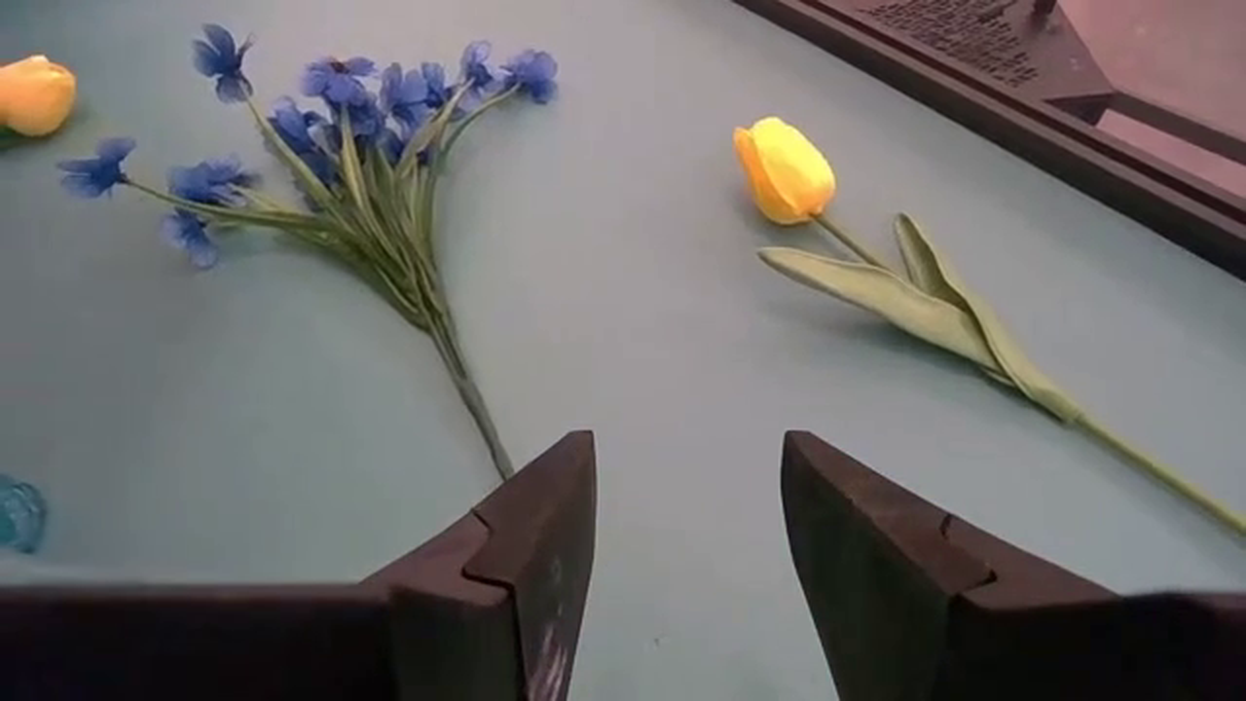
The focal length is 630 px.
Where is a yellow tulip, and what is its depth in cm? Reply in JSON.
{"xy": [36, 80], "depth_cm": 37.6}
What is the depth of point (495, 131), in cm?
34.0
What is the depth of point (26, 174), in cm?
36.5
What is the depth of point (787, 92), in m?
0.328
